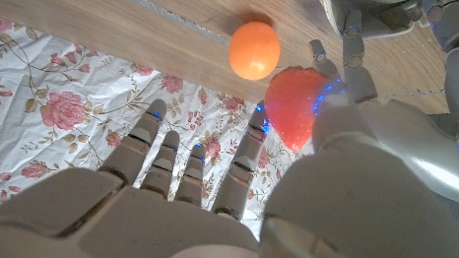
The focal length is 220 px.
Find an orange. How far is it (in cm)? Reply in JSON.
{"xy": [255, 44], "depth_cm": 29.7}
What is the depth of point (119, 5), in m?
0.319
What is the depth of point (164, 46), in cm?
43.4
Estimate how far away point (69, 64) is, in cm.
47.9
